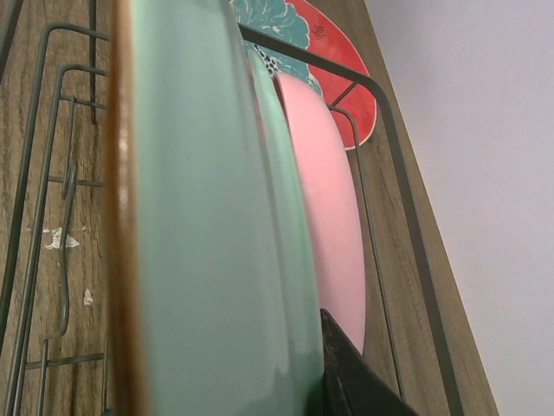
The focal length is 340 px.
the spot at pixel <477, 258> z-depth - 16.9 in
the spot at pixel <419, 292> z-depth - 15.8 in
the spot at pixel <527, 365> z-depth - 15.1 in
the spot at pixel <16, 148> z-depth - 9.0 in
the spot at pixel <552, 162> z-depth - 14.4 in
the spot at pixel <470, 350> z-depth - 16.5 in
